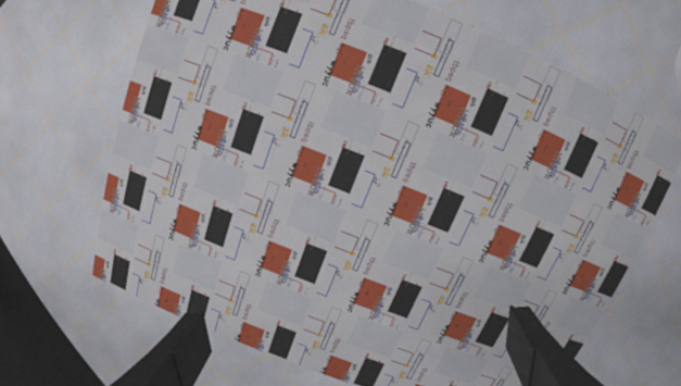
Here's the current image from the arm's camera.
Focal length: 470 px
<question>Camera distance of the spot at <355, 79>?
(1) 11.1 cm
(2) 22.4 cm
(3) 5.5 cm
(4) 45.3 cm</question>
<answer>(2) 22.4 cm</answer>
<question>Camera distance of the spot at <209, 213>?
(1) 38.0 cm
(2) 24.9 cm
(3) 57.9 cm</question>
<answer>(2) 24.9 cm</answer>
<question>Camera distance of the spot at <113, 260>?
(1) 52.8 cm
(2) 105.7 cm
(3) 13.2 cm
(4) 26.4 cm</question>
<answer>(4) 26.4 cm</answer>
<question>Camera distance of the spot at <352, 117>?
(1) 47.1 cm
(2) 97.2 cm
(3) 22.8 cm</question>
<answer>(3) 22.8 cm</answer>
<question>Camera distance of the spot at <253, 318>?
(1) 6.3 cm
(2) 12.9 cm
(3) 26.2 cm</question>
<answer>(3) 26.2 cm</answer>
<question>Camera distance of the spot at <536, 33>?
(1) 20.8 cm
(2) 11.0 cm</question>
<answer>(1) 20.8 cm</answer>
